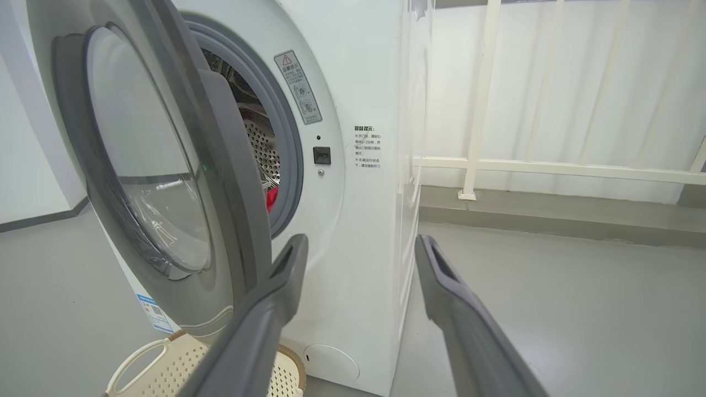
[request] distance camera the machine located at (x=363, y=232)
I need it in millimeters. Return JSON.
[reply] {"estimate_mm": 340}
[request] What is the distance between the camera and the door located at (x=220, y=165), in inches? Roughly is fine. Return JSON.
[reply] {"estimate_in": 7}
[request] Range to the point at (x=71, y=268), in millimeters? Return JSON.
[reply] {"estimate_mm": 938}
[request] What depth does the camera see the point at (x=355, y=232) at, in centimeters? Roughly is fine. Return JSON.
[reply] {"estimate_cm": 34}
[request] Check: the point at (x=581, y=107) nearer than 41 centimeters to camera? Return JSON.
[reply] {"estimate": false}
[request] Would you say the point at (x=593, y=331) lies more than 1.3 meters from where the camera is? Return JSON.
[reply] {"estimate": false}
